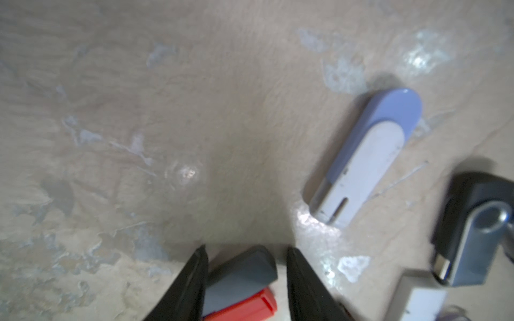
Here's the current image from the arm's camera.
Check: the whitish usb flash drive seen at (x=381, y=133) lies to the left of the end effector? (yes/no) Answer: no
